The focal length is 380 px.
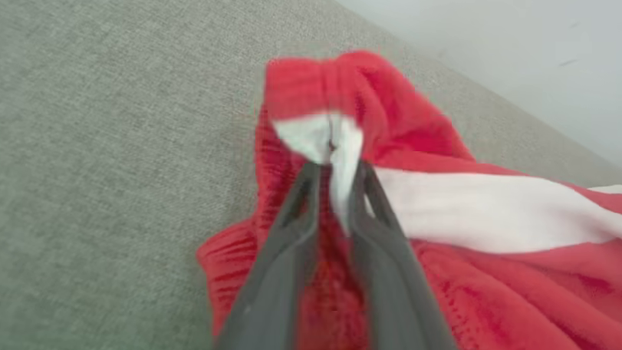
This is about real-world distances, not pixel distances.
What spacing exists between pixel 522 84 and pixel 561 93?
4.9 cm

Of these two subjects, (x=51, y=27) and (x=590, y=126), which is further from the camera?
(x=590, y=126)

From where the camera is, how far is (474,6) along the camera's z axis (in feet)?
1.179

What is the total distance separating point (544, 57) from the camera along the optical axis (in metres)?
0.387

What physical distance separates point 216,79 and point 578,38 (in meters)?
0.402

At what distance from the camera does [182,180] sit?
118 mm

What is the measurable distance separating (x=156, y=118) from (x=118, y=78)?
20 mm

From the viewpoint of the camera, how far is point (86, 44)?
130 mm

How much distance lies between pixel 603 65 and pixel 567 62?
1.56 inches

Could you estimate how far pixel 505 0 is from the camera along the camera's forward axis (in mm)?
349

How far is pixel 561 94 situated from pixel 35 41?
1.621ft

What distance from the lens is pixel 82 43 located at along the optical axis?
5.10 inches

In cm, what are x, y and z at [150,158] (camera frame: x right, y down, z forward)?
(-5.0, -0.5, 11.8)

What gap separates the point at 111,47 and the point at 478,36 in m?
0.372

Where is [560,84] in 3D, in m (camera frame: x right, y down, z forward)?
(0.294, -0.106, 0.408)

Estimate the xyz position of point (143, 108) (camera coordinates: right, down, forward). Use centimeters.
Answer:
(-5.7, -2.3, 12.7)

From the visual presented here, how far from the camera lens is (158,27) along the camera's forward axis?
15.1 cm

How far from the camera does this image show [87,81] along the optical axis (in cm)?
12.3

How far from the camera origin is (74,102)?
0.116 metres
